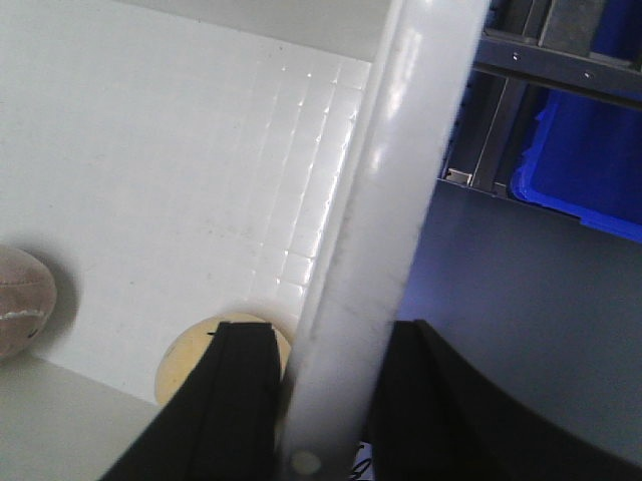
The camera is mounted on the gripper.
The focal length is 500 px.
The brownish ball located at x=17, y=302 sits 30.9 cm from the camera.
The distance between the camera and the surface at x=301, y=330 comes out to 8.7 cm.
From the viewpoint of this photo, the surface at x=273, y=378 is 9.3 cm away.
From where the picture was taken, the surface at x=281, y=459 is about 8.4 cm away.
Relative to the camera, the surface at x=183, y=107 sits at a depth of 32.4 cm.
